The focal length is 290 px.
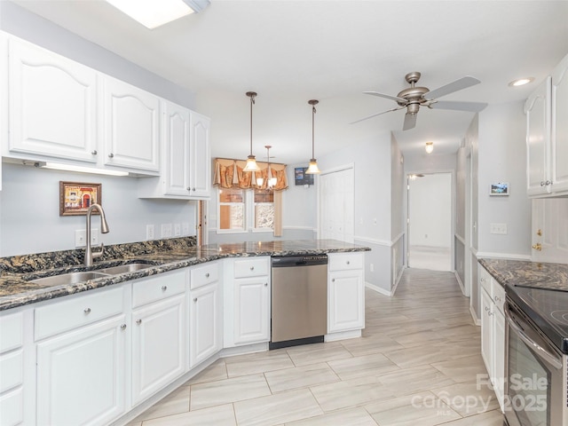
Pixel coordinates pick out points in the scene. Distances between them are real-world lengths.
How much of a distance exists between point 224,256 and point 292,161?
465 centimetres

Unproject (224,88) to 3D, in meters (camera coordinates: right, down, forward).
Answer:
(-0.58, -1.23, 2.87)

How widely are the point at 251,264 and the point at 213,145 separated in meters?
3.23

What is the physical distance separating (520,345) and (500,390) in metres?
0.60

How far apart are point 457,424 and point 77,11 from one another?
3435 millimetres

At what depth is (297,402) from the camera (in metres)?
1.97

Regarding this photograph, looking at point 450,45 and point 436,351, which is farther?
point 436,351

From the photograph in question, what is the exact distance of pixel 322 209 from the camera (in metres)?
6.50

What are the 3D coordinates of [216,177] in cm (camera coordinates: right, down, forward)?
(-146, -77, 623)

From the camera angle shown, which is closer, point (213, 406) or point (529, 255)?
point (213, 406)

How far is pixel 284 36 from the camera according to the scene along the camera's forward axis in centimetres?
201

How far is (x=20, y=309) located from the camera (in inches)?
48.5

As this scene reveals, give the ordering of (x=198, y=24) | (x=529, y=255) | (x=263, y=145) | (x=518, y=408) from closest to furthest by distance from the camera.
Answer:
(x=518, y=408)
(x=198, y=24)
(x=529, y=255)
(x=263, y=145)

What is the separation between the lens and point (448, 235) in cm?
937

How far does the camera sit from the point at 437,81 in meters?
2.67

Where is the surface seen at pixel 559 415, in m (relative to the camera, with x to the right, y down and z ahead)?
(0.99, 0.73, 1.04)

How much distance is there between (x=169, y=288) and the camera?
2.01 m

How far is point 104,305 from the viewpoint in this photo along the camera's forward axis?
1578 mm

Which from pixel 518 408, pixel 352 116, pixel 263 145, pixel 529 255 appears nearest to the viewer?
pixel 518 408

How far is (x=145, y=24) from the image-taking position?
177 centimetres

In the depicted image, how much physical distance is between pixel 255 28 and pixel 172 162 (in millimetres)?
1214

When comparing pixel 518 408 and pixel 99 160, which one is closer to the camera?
pixel 518 408

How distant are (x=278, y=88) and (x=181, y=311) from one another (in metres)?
2.20
